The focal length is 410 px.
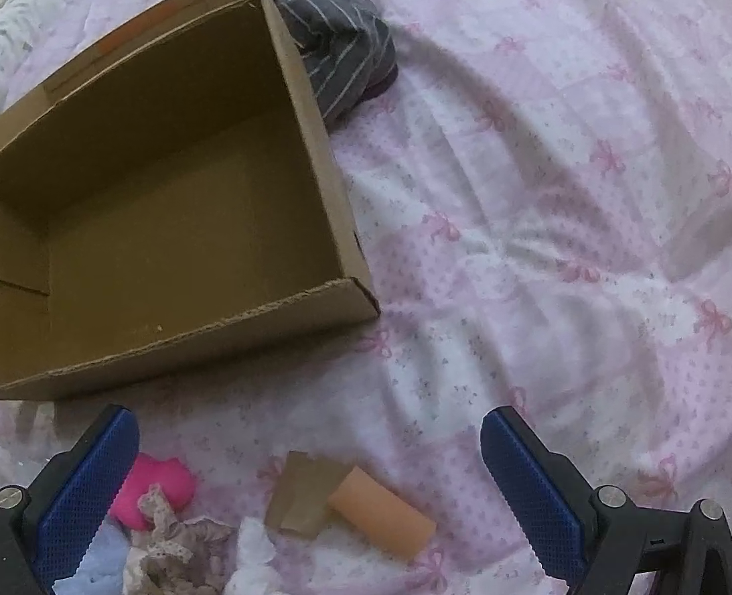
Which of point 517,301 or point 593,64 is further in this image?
point 593,64

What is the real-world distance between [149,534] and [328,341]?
156mm

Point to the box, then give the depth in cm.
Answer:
(156, 204), 28.7 cm

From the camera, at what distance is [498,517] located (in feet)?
0.55

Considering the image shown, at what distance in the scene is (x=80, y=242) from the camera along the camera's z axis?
29.5cm

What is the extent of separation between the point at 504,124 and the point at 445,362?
169 millimetres

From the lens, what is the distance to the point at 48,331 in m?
0.28

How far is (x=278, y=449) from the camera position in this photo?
205 millimetres

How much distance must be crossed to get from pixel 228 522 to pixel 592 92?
0.37 metres

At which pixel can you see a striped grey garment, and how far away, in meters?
(343, 43), 0.265 meters

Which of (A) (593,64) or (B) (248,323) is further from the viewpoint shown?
(A) (593,64)

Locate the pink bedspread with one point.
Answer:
(618, 164)

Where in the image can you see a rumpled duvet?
[2,30]

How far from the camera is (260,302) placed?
0.25m

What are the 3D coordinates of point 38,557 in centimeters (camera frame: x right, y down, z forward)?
(-5.7, 4.9, 4.6)

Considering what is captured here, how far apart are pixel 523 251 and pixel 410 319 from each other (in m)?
0.08

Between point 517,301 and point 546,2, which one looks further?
point 546,2

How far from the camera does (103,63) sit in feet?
1.05

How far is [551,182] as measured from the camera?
23.2 cm

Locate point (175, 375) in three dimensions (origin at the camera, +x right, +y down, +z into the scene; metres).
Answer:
(-0.118, 0.050, 0.236)

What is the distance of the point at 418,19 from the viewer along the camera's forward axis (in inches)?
12.55
